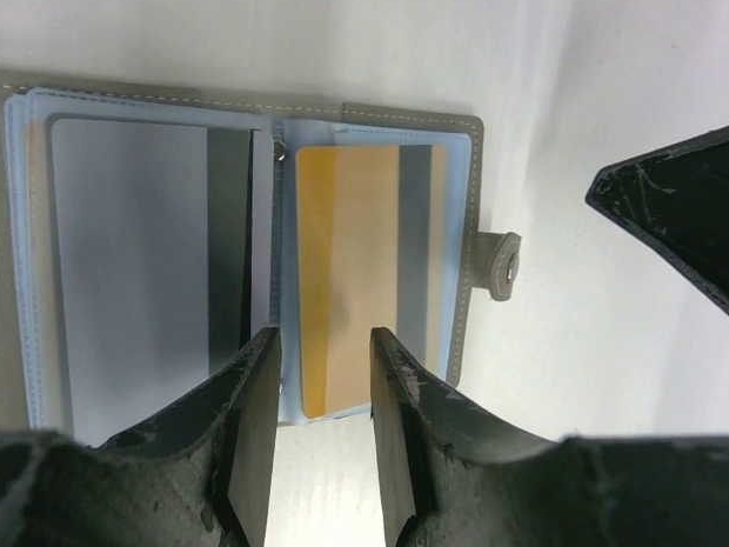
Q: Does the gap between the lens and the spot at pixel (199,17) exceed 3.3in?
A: yes
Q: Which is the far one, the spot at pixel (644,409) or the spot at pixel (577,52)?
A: The spot at pixel (644,409), it's more distant.
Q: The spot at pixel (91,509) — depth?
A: About 1.6in from the camera.
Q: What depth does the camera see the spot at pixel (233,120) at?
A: Somewhere near 5.4in.
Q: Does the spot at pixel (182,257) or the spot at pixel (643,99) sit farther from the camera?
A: That's the spot at pixel (643,99).
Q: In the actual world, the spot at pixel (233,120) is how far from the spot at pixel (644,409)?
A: Estimated: 10.6in.
